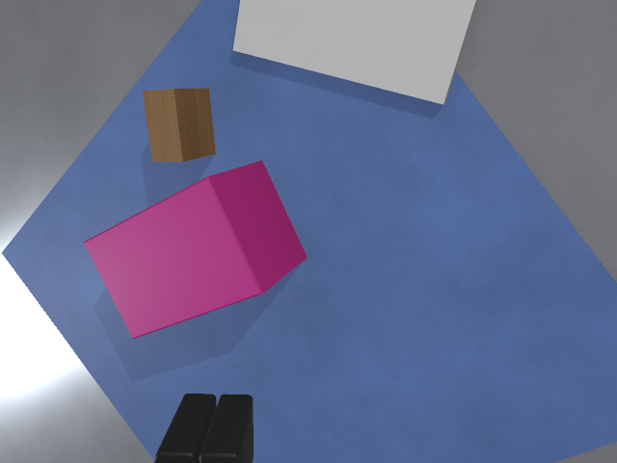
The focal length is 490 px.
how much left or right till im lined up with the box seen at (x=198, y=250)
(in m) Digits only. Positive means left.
0.024
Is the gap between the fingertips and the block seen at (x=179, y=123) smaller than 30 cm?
yes
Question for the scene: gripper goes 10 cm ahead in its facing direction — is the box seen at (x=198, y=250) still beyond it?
no
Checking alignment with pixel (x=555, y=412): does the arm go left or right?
right
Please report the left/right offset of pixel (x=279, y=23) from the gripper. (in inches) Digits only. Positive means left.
-0.4
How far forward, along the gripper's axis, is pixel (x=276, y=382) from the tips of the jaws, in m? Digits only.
0.127
